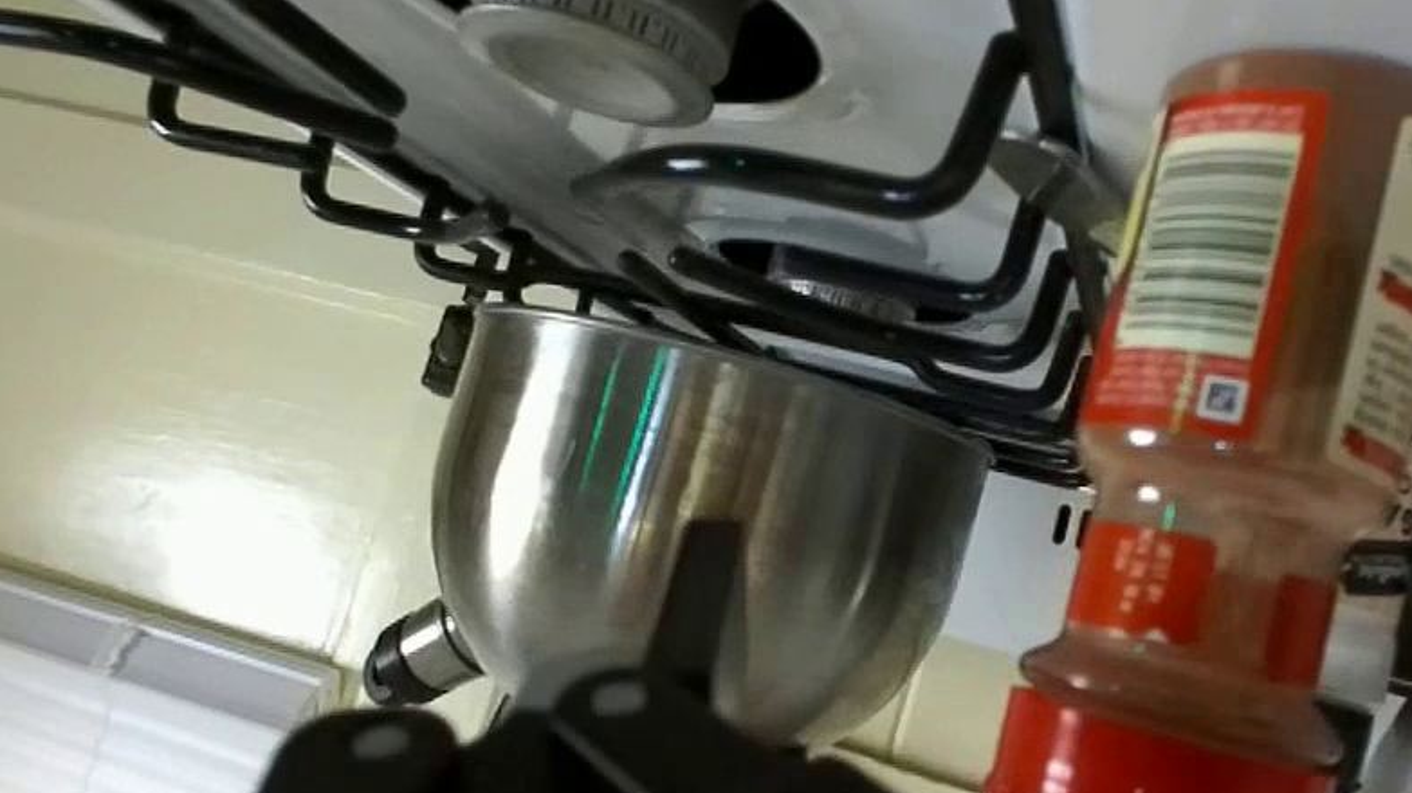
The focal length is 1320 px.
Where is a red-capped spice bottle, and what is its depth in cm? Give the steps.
Pixel: (1295, 206)
Edge pixels: (1080, 420), (1393, 498)
Apparent size = √((1393 - 1080)² + (498 - 420)²) = 323 px
True size ≈ 4.3 cm
Distance from the camera = focal length × true size / apparent size = 1320 × 4.3 / 323 = 17.6 cm
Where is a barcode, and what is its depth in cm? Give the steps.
Pixel: (1223, 170)
Edge pixels: (1183, 350), (1233, 132)
Apparent size = √((1233 - 1183)² + (350 - 132)²) = 224 px
True size ≈ 3.1 cm
Distance from the camera = focal length × true size / apparent size = 1320 × 3.1 / 224 = 18.3 cm
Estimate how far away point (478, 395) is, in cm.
42.7
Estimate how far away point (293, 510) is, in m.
1.01
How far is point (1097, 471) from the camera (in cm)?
19.0
